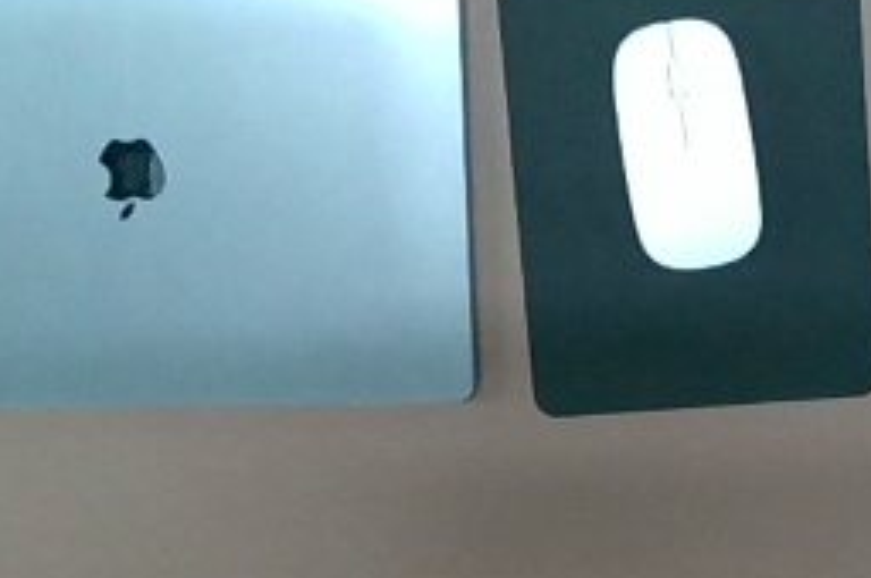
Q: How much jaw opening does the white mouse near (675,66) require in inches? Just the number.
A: 2.3
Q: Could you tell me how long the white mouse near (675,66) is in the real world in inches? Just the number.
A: 4.5
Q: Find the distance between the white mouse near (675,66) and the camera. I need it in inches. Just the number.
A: 23.6
